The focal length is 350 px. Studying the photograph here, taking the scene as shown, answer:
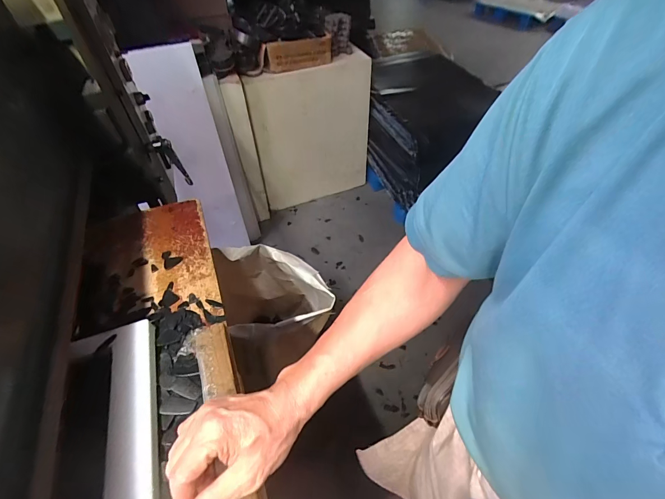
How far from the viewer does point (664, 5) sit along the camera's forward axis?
0.572ft

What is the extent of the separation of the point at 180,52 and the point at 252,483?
1.376 metres

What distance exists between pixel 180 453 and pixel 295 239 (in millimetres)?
1478

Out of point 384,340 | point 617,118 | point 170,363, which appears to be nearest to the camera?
point 617,118

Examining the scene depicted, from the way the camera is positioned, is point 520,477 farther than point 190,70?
No

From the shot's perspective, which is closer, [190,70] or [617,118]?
[617,118]

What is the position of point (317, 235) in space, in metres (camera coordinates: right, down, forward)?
(-0.076, -0.073, 1.787)

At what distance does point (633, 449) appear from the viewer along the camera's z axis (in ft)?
0.604

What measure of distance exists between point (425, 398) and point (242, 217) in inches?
55.38

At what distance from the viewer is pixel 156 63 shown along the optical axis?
1.181 meters

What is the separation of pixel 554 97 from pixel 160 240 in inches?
21.37

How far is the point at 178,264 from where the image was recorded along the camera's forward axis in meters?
0.524

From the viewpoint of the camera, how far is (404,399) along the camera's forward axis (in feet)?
4.078

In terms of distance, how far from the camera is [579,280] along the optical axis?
202 mm

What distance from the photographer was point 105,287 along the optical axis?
0.493 metres

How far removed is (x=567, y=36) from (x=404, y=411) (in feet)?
4.082

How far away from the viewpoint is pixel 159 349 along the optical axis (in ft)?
1.390

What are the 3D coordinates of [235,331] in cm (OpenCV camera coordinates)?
(-22.4, 18.9, 80.5)

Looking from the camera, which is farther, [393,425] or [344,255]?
[344,255]

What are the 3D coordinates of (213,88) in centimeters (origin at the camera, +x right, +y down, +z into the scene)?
(-47.0, -63.6, 137.4)

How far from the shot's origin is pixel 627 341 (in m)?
0.179

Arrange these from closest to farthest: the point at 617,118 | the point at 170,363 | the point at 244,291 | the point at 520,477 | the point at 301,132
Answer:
the point at 617,118 < the point at 520,477 < the point at 170,363 < the point at 244,291 < the point at 301,132

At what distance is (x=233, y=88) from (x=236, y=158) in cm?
31.2
